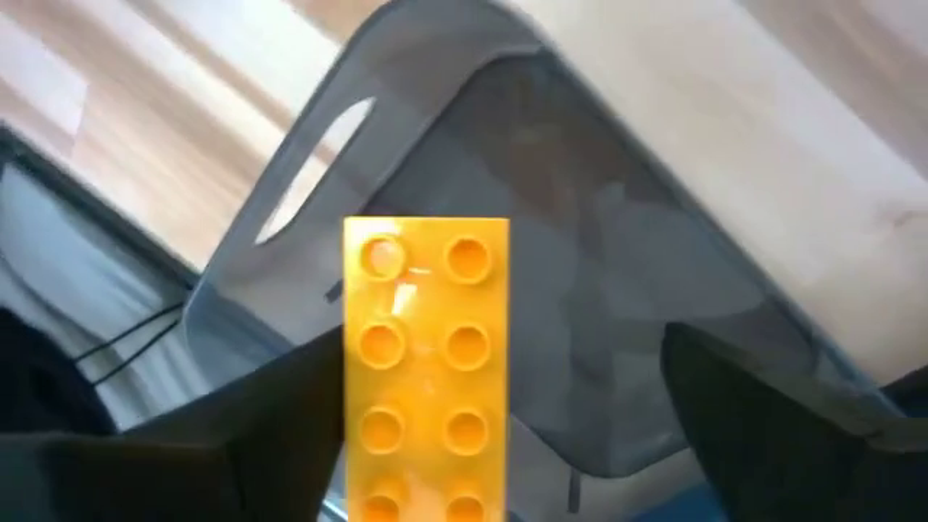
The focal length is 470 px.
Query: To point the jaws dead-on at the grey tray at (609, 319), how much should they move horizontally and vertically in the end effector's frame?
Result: Move 0.049m right and 0.037m down.
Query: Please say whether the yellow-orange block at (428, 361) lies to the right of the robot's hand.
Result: no
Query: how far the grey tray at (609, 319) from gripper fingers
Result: About 0.103m straight-line.
